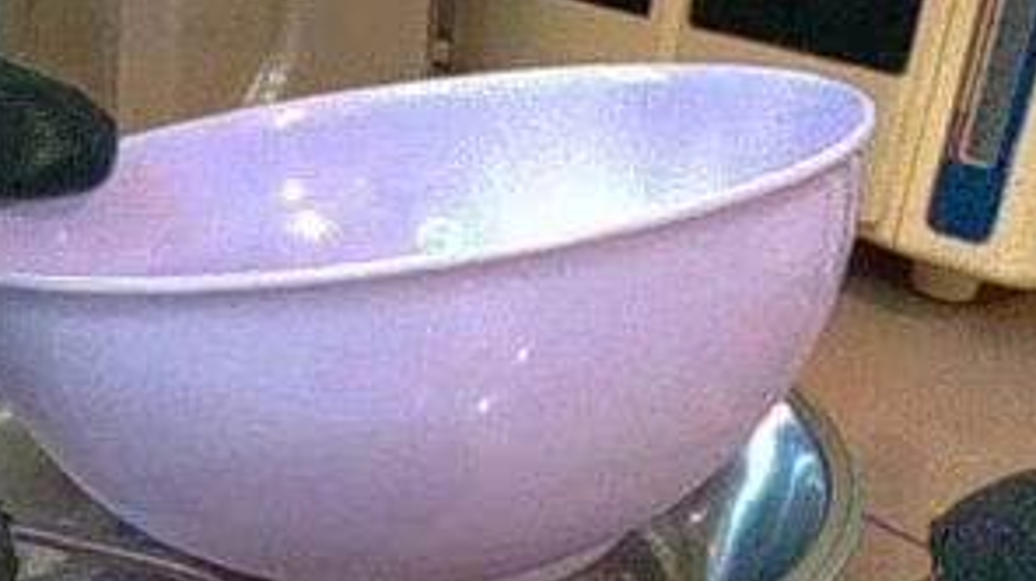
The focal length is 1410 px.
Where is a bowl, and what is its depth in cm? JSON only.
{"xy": [407, 341], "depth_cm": 16.4}
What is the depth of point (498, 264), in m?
0.160
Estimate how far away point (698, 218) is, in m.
0.167
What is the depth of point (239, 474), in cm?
18.0
